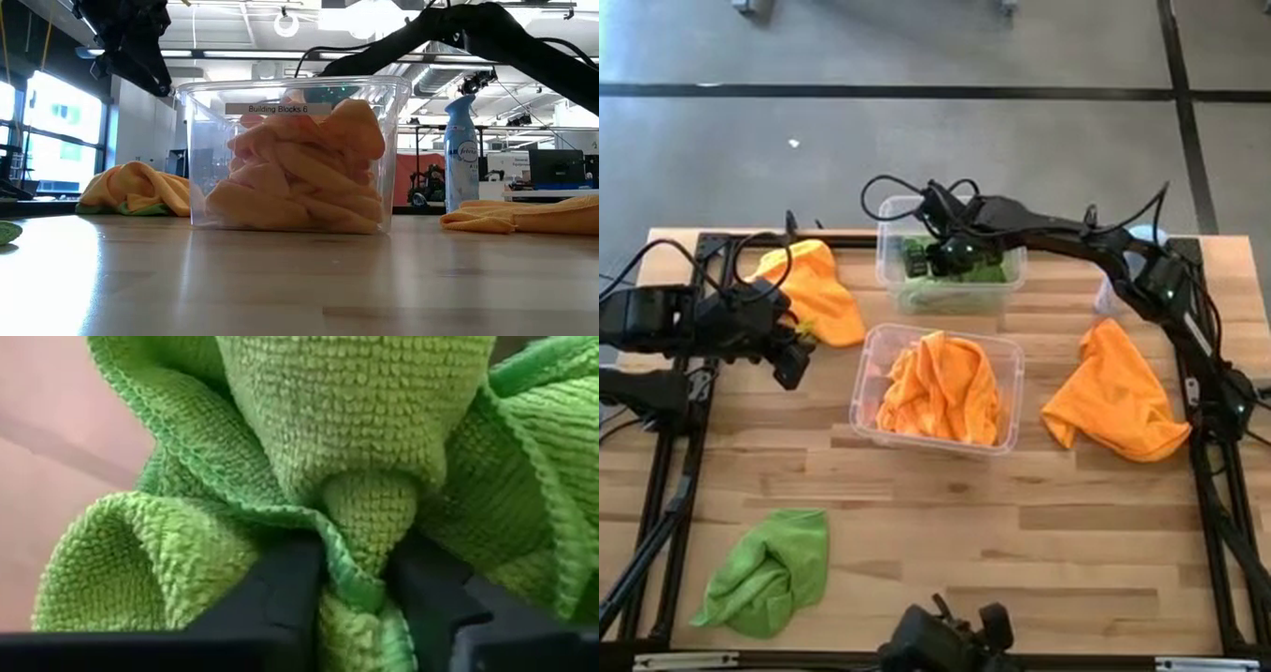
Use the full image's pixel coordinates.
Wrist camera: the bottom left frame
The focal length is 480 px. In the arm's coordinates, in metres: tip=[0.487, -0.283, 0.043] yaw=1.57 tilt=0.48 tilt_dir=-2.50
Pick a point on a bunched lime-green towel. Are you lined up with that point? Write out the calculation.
Bunched lime-green towel: at (359, 404)
Going straight down, the gripper lands at: (352, 531)
Gap right in the picture ≈ 0.007 m
Gap up in the picture ≈ 0.025 m
Picture right, in the arm's axes = (cos(yaw), sin(yaw)) = (cos(1.57), sin(1.57)) = (0.001, 1.000)
Picture up, in the arm's axes = (-sin(yaw), cos(yaw)) = (-1.000, 0.001)
Move = gap right × picture right + gap up × picture up = 0.007 × (0.001, 1.000) + 0.025 × (-1.000, 0.001) = (-0.025, 0.007) m
Goal = tip + move = (0.487, -0.283) + (-0.025, 0.007) = (0.462, -0.276) m
Distance to move = √((-0.025)² + 0.007²) = 0.026 m
Lined up (within 0.02 m)? 0.026 ≥ 0.02, so no
